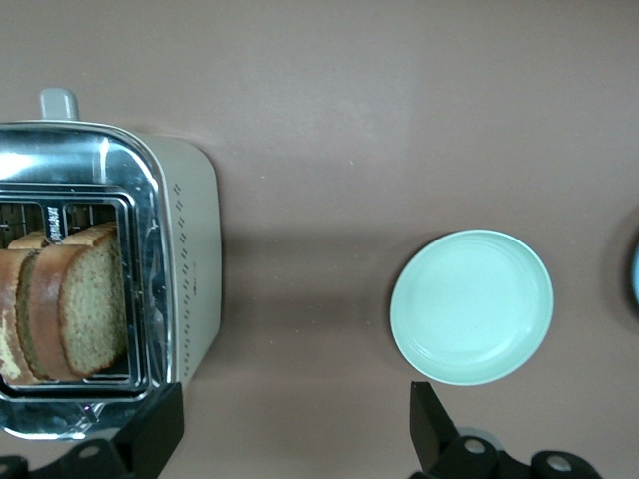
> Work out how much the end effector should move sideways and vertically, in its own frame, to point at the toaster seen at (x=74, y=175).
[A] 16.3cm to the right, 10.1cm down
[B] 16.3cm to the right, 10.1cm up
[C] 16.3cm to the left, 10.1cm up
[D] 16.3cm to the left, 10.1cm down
C
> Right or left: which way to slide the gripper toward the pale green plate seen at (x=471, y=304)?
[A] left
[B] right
B
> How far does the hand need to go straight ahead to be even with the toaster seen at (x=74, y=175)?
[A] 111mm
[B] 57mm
A
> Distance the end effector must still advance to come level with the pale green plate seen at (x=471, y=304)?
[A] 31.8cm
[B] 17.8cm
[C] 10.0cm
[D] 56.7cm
A
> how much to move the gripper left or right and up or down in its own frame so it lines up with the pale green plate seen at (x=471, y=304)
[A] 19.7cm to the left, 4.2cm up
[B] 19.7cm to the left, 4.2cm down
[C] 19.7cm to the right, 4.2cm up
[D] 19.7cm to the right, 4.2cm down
D
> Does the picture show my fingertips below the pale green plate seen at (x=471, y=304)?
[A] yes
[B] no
A
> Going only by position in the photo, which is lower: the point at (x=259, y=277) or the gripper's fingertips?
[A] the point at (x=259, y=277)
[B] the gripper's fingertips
B
